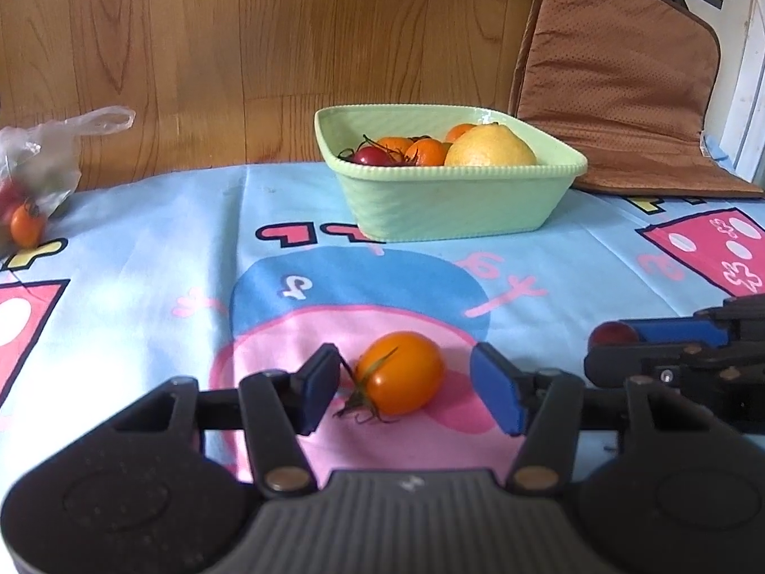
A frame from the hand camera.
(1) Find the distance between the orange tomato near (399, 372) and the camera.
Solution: Around 14.3 cm.
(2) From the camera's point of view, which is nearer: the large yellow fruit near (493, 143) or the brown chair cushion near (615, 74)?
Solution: The large yellow fruit.
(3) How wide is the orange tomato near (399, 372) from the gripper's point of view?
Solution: Around 3.3 cm.
